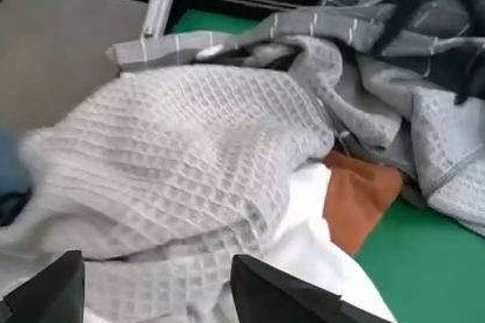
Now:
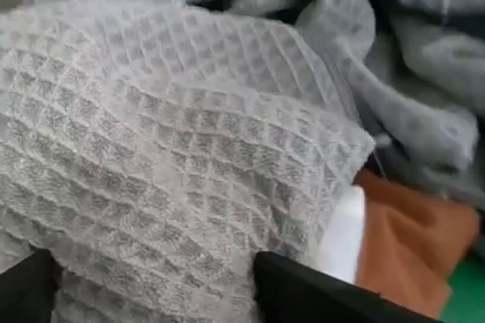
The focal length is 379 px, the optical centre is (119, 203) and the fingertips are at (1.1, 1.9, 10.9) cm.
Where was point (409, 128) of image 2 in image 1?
[358, 126]
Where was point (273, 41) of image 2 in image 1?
[277, 82]
